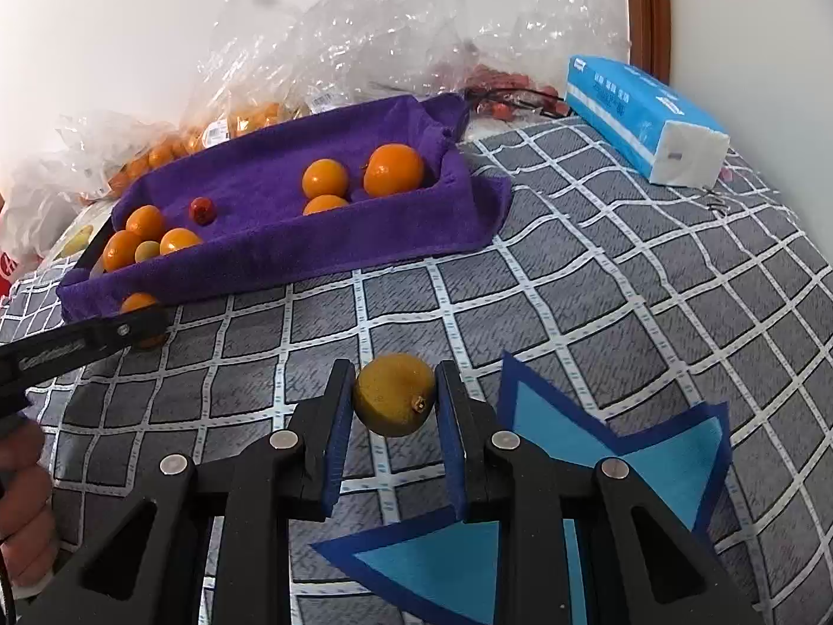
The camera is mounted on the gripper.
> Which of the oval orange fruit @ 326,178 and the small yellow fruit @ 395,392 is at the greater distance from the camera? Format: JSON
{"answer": "oval orange fruit"}
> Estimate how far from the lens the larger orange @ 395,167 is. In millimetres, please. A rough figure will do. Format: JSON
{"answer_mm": 225}
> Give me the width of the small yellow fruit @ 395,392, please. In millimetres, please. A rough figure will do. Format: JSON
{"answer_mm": 23}
